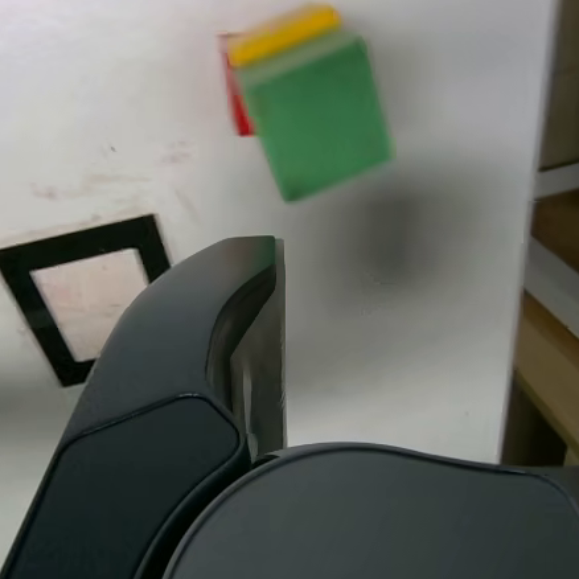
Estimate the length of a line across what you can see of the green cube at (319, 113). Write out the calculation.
Actual size ≈ 4.2 cm
Endpoints: (259, 137), (376, 91)
Size in pixels = √((376 - 259)² + (137 - 91)²) = 126 px
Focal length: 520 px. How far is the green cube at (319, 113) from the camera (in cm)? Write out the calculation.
Distance = focal length · actual size / size in pixels = 520 · 4.2 / 126 = 17.3 cm
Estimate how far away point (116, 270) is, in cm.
30.8
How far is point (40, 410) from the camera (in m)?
0.357
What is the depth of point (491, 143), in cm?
30.1
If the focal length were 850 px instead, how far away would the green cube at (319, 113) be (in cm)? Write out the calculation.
Distance = focal length · actual size / size in pixels = 850 · 4.2 / 126 = 28.3 cm
